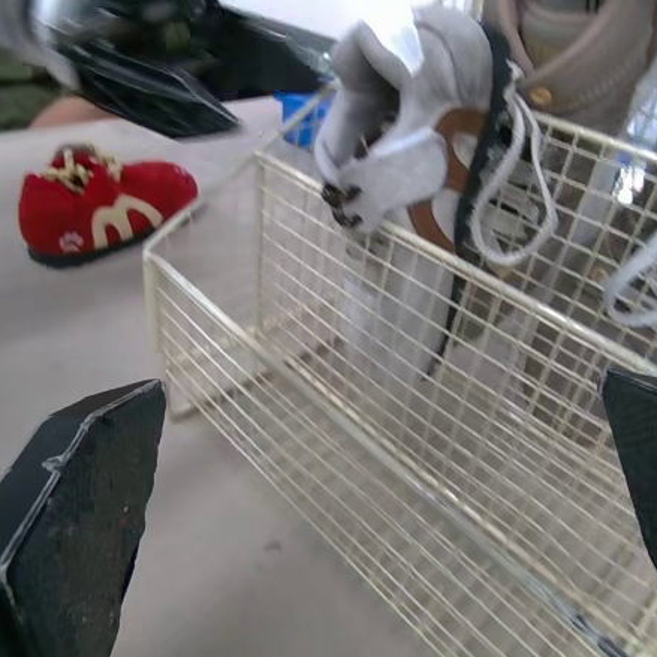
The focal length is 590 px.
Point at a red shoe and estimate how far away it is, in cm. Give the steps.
Position in the image: (92, 205)
Edges: (20, 227), (175, 165)
Apparent span = sqrt((175 - 20)**2 + (227 - 165)**2) = 167 px
Real span ~ 12.9 cm
Depth = focal length * real span / apparent span = 590 * 12.9 / 167 = 45.6 cm
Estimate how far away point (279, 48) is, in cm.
27.0
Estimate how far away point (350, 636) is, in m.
0.240
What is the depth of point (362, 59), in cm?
20.8
